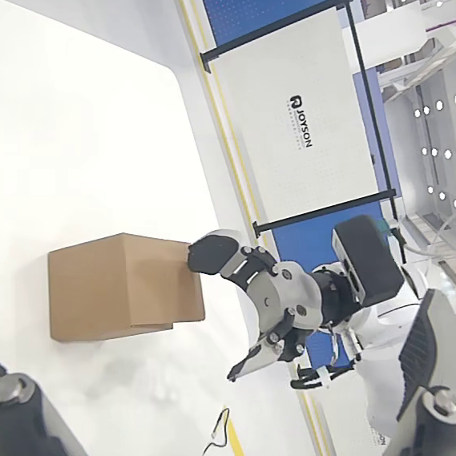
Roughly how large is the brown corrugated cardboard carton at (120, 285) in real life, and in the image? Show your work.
Actual size ≈ 13.3 cm
Edge pixels: (49, 297), (194, 273)
Apparent size = √((194 − 49)² + (297 − 273)²) = 147 px
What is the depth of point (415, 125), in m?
6.343
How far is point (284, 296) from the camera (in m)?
0.354
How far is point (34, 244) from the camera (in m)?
0.336
